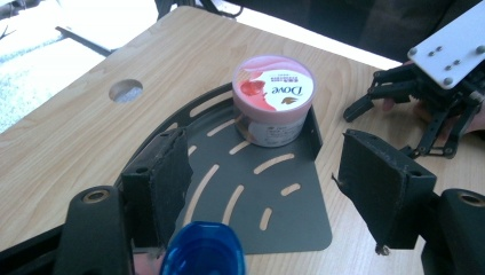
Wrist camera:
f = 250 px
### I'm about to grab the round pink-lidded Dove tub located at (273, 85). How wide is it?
3.4 inches

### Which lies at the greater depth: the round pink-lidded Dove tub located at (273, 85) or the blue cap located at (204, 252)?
the round pink-lidded Dove tub

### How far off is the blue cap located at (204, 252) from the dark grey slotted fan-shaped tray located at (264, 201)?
7.3 inches

